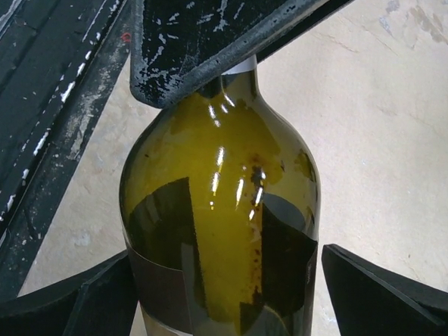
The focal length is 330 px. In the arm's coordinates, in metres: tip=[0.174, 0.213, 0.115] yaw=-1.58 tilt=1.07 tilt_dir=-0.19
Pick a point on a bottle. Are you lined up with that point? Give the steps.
Bottle: at (220, 187)
Spot straight below the gripper: (233, 251)
Offset right in the image ≈ -0.023 m
Offset up in the image ≈ 0.014 m
Image right, in the arm's axes = (cos(yaw), sin(yaw)) = (cos(-1.58), sin(-1.58)) = (-0.009, -1.000)
Image up, in the arm's axes = (-sin(yaw), cos(yaw)) = (1.000, -0.009)
Move = offset right × image right + offset up × image up = -0.023 × (-0.009, -1.000) + 0.014 × (1.000, -0.009) = (0.014, 0.023) m
Target = tip + move = (0.174, 0.213) + (0.014, 0.023) = (0.188, 0.236) m
Length of the move = √(0.014² + 0.023²) = 0.027 m
Lined up (within 0.02 m)? 0.027 ≥ 0.02, so no
